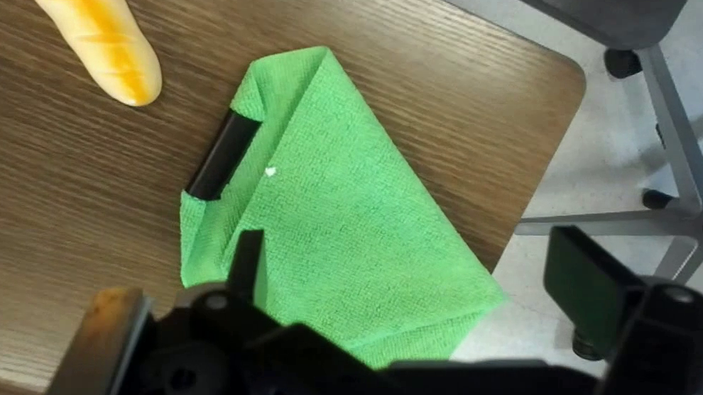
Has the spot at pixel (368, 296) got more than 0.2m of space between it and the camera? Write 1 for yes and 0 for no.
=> 1
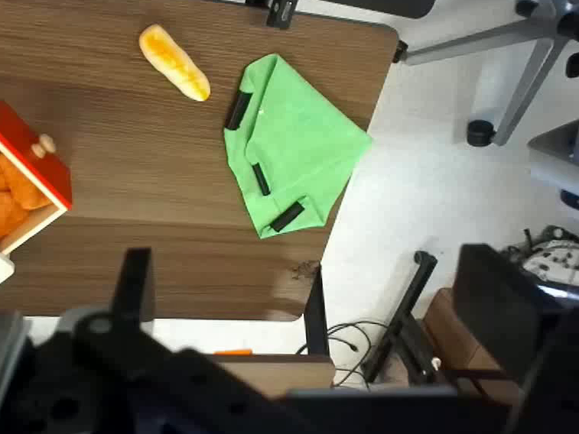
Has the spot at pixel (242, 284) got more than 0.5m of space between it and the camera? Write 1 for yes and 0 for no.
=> 1
